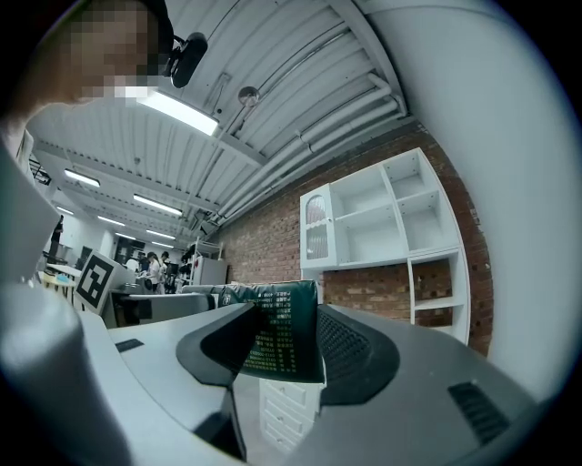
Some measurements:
Estimate how far from the lens the point at column 302, row 108 is. Reply in plain English.

The range from the camera to the point at column 302, row 108 is 1.26 m.

quick check: the point at column 224, row 157 or the point at column 390, row 157 closer to cam? Reply in plain English.

Of the two, the point at column 224, row 157 and the point at column 390, row 157, the one nearest the camera is the point at column 390, row 157.

The point at column 262, row 333 — depth? Reply in plain English.

Seen from the camera, the point at column 262, row 333 lies at a depth of 0.10 m.

camera to the point at column 298, row 183 distance pls
Reply in plain English.

Relative to the camera, the point at column 298, row 183 sits at a depth of 1.86 m.

Depth reading at the point at column 297, row 206? Reply in plain English.

From the viewpoint of this photo, the point at column 297, row 206 is 1.73 m away.

What's the camera's distance to the point at column 196, row 124? Reply in plain English.

The camera is separated from the point at column 196, row 124 by 1.03 m.

How far is the point at column 302, row 108 to the point at column 224, row 157? Reply in plain English.

distance from the point at column 302, row 108 to the point at column 224, row 157 is roughly 1.37 m

